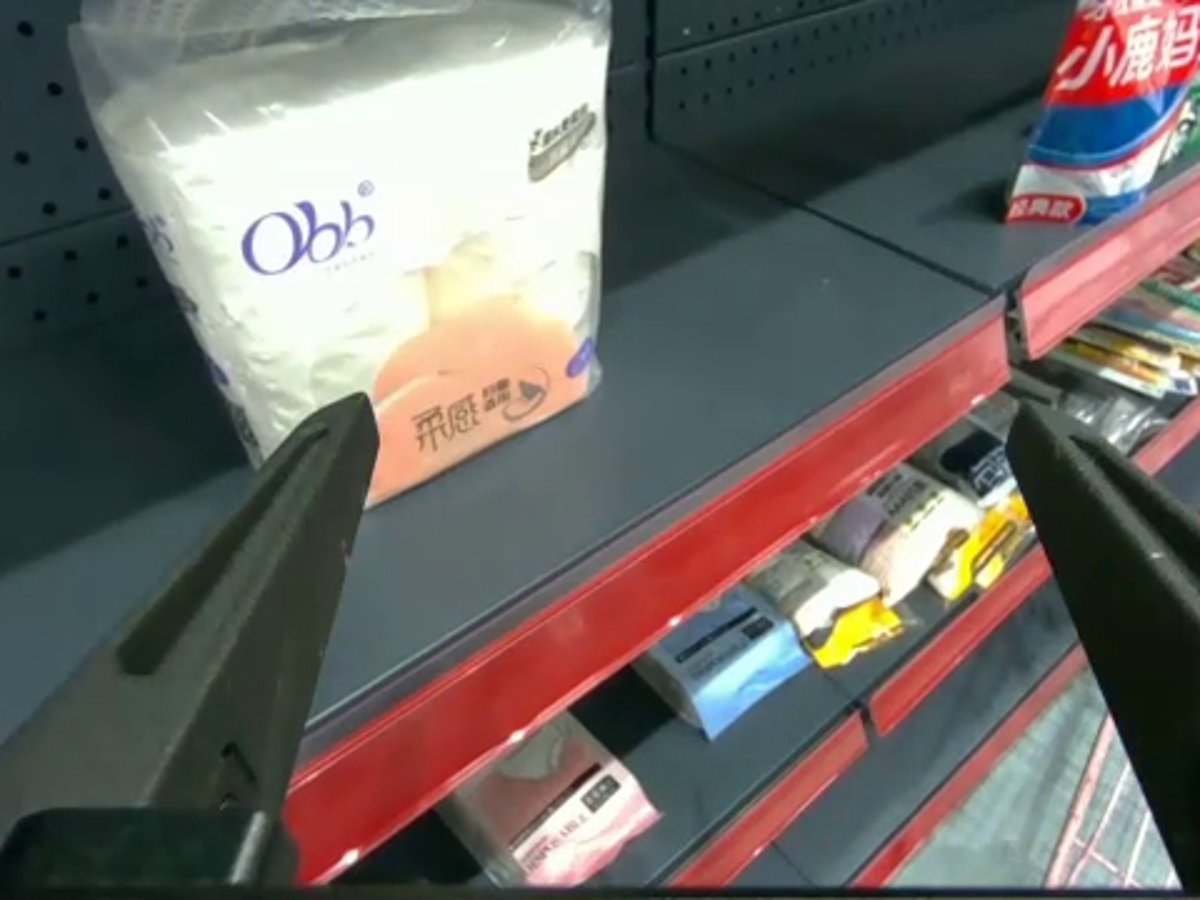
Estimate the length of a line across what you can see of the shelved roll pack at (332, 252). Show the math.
True size ≈ 15.8 cm
Endpoints: (156, 252), (598, 252)
Size in pixels = 598 - 156 = 442 px
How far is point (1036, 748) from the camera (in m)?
1.233
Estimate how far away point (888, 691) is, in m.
0.760
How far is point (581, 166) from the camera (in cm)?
30.6
